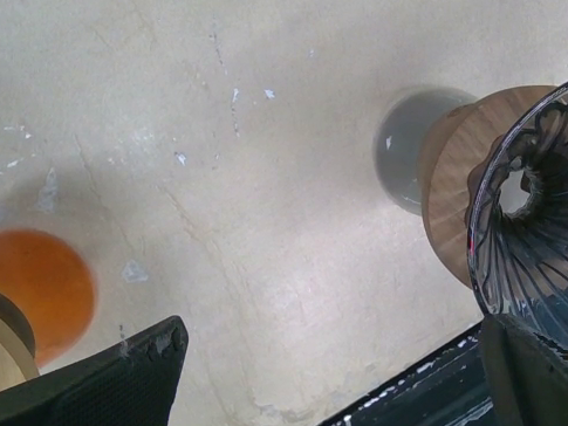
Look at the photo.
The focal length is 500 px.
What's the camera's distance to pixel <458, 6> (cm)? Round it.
33 centimeters
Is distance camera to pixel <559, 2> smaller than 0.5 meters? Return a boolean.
true
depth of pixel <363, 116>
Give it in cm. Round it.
34 centimeters
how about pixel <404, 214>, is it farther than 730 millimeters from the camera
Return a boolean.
false
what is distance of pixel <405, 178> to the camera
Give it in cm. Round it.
35 centimeters
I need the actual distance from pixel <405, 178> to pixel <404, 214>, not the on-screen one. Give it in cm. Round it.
3 centimeters
